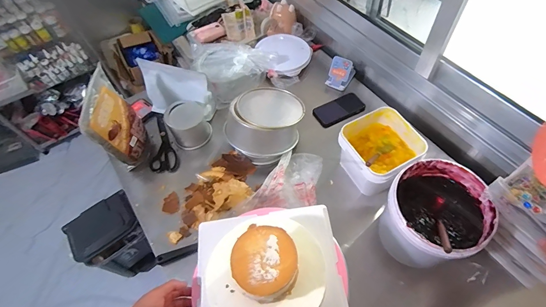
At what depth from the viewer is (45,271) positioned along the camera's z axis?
1.719 m

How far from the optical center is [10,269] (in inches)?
67.48

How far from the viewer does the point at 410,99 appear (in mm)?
919

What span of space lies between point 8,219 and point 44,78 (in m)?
0.777

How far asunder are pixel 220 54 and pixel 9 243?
1.616 meters

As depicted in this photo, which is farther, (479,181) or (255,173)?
(255,173)

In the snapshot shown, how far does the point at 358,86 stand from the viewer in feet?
3.405

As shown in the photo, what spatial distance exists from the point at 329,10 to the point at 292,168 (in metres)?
0.644

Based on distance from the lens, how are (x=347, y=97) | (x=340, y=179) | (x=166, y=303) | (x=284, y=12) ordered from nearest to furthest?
(x=166, y=303)
(x=340, y=179)
(x=347, y=97)
(x=284, y=12)

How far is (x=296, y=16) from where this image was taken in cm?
109.0

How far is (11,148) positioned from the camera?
191.5cm

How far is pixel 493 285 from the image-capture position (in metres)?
0.740

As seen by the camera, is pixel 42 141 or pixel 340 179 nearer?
pixel 340 179

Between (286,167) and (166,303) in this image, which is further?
(286,167)

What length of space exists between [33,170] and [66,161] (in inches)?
7.69

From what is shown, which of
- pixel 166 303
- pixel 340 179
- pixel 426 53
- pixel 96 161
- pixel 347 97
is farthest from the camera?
pixel 96 161

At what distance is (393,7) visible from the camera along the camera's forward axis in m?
2.310

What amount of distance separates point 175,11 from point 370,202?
1.171 m

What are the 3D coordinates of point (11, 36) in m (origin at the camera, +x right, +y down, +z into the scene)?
(-1.224, -0.553, 1.550)

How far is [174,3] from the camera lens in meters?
1.389

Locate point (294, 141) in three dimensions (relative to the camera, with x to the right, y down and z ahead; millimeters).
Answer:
(63, -35, 853)

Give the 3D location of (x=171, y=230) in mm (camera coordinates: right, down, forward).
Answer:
(-250, 192, 786)

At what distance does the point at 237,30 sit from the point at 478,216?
96.3cm
